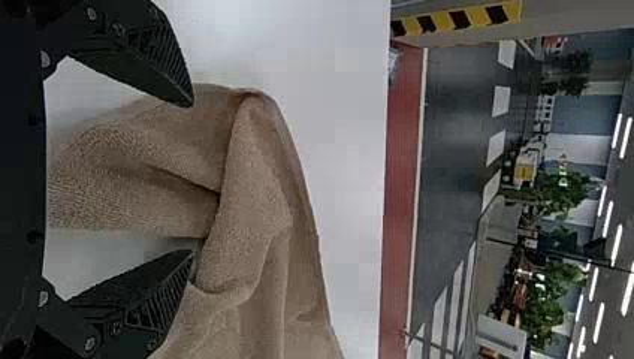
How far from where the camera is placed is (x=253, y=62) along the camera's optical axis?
12.13 inches

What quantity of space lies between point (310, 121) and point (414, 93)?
2571 millimetres

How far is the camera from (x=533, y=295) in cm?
961.7

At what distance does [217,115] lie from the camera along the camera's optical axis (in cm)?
26.0

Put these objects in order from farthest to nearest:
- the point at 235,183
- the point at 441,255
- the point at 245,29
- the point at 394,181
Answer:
the point at 441,255 > the point at 394,181 > the point at 245,29 > the point at 235,183

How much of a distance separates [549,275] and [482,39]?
11.182m

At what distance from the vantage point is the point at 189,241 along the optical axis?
0.917 ft

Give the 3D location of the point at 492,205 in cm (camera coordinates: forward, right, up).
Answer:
(690.1, 376.1, -59.2)

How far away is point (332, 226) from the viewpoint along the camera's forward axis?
0.460 m

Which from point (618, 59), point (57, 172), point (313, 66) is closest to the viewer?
point (57, 172)

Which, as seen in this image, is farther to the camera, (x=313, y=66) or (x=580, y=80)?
(x=580, y=80)

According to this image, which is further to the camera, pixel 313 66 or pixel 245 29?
pixel 313 66

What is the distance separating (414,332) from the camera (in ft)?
12.121

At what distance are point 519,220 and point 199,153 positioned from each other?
1074.3cm

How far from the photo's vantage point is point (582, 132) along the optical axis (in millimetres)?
11085

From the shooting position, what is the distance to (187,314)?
254 millimetres

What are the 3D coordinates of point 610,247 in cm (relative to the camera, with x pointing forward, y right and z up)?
(861.1, 788.5, -186.7)

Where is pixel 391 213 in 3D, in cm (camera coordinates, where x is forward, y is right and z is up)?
(265.1, 60.4, -28.7)

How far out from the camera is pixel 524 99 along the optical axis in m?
9.246

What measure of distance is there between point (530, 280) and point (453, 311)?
6.816m

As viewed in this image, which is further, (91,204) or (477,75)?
(477,75)

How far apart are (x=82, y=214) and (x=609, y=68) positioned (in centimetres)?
1466.3

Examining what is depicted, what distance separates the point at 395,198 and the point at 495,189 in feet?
18.883
